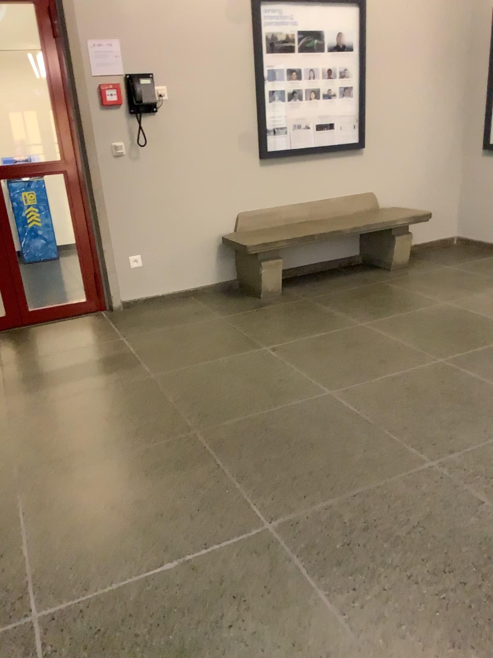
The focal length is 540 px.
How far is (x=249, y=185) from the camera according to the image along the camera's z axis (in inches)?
170

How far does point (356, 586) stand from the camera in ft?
4.93

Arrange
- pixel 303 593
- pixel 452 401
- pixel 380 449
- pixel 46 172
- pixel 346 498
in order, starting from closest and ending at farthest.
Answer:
pixel 303 593
pixel 346 498
pixel 380 449
pixel 452 401
pixel 46 172

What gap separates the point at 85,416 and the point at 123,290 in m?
1.72

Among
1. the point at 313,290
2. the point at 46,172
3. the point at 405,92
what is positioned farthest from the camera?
the point at 405,92

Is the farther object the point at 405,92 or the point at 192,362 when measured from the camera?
the point at 405,92

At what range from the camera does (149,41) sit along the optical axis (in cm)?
370

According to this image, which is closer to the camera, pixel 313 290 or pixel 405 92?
pixel 313 290

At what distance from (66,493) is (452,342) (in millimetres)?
2147

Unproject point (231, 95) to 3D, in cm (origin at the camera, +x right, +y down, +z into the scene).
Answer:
(-11, -169, 405)

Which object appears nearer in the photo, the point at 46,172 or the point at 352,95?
the point at 46,172

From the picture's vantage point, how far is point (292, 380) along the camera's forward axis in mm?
2770

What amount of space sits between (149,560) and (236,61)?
354 centimetres

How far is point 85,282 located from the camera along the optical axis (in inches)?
157

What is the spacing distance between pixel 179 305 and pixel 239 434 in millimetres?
1939

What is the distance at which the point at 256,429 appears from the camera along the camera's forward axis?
234cm

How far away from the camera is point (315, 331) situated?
11.1ft

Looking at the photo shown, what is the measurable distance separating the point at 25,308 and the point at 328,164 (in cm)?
266

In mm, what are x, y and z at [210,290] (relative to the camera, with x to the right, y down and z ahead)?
(-280, -252, 4387)

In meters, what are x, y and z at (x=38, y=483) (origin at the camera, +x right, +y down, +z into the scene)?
(-0.79, 0.61, 2.07)

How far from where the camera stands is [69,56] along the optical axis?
3.52 metres

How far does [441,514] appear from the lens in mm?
1752

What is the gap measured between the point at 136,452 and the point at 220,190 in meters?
2.55
